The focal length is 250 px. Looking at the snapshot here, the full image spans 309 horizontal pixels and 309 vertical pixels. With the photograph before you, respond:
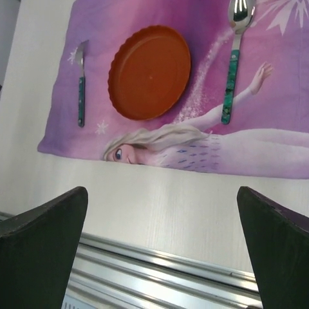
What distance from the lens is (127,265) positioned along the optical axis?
421 mm

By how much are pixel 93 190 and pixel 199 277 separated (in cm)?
25.2

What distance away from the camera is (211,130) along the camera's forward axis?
38.1 centimetres

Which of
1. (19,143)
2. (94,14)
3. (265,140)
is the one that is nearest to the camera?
(265,140)

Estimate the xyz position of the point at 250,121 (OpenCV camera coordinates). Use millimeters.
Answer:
(136, -47, 352)

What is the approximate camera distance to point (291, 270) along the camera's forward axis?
0.277 ft

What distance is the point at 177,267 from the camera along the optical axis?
1.227 feet

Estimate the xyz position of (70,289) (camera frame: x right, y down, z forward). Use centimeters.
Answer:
(-15.8, 25.4, 47.8)

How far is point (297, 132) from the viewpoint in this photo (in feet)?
1.03

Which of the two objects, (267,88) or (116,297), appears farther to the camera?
(116,297)

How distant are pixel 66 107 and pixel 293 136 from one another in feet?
1.54

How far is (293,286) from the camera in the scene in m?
0.08

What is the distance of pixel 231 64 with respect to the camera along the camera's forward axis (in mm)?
377

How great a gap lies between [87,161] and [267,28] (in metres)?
0.39

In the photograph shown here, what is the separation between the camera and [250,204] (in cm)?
12.6

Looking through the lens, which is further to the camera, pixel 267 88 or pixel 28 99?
pixel 28 99

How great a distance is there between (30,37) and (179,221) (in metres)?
0.69
